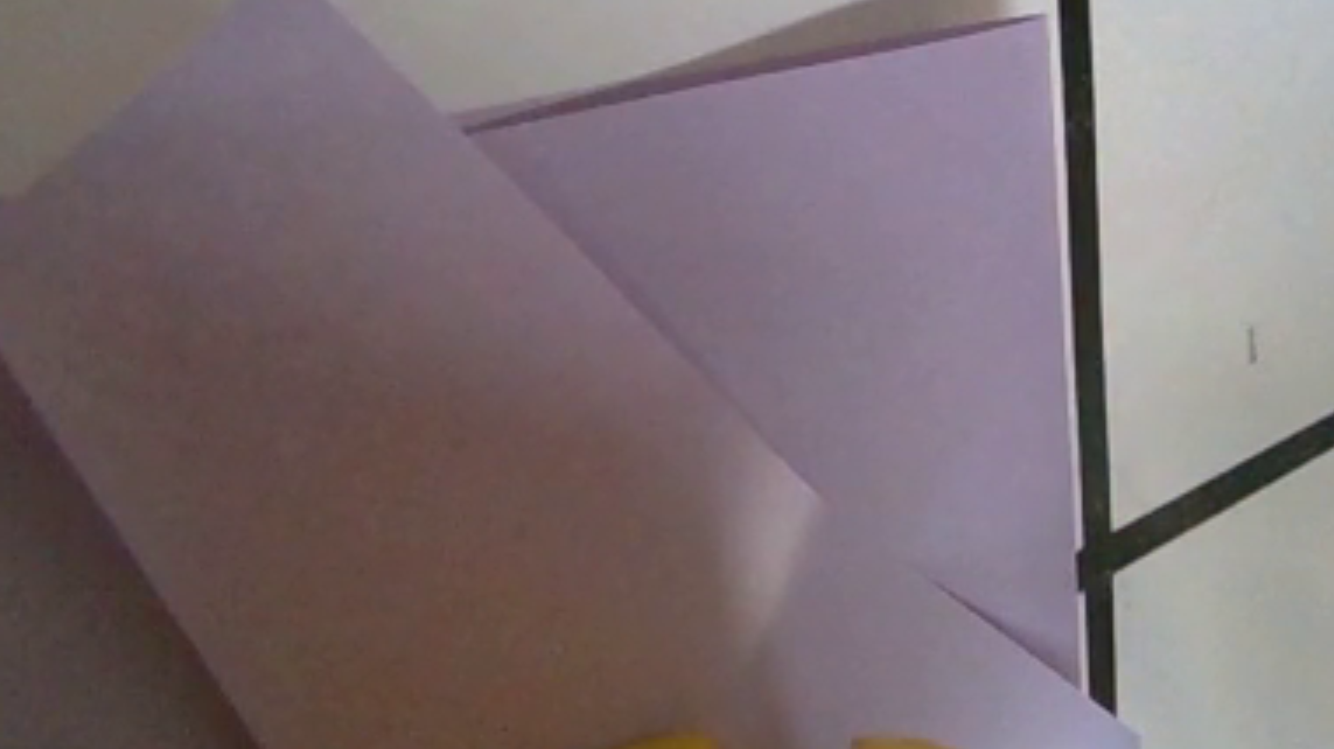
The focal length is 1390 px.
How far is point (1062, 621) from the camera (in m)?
0.119
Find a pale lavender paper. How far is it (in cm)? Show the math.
Pixel: (467, 537)
Endpoints: (183, 624), (590, 265)
Size in pixels = sqrt((590 - 183)^2 + (624 - 265)^2) = 543 px
Actual size ≈ 3.0 cm
Depth = focal length * actual size / size in pixels = 1390 * 3.0 / 543 = 7.7 cm
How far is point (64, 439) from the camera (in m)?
0.066
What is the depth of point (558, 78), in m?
0.081
